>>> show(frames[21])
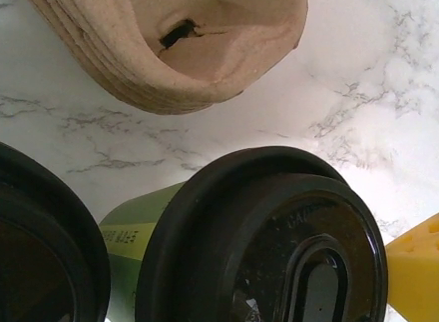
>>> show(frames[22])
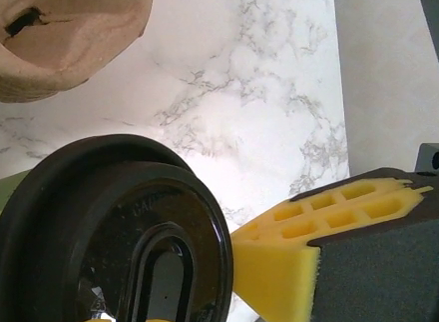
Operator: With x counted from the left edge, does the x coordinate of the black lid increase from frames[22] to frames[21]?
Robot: Yes.
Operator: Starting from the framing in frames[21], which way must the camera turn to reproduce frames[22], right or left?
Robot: Right.
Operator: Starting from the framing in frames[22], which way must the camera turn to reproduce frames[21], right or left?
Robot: Left.
